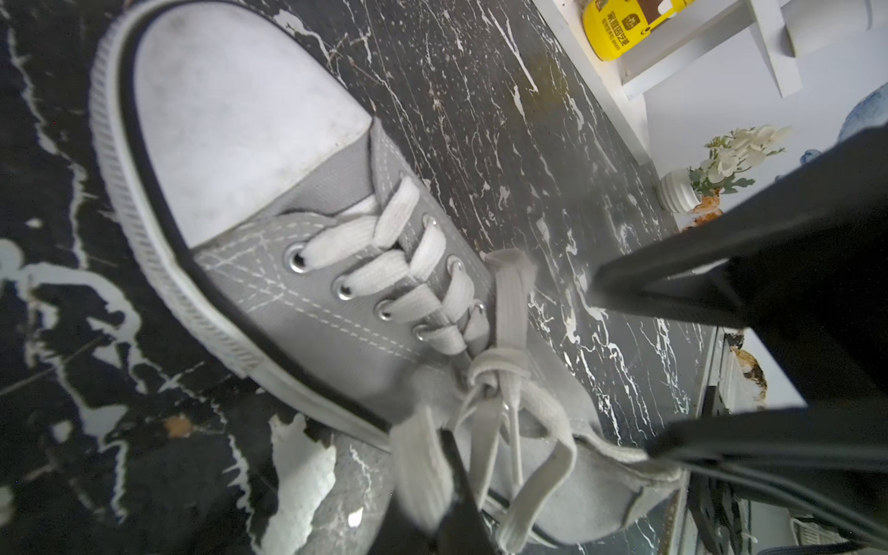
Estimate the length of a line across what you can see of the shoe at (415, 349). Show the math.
Real size ≈ 24.7 cm
Edges: (98, 51), (610, 532)
Apparent size = √((610 - 98)² + (532 - 51)²) = 702 px
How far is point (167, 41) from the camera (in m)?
0.07
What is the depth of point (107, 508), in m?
0.08
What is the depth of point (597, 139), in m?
0.37
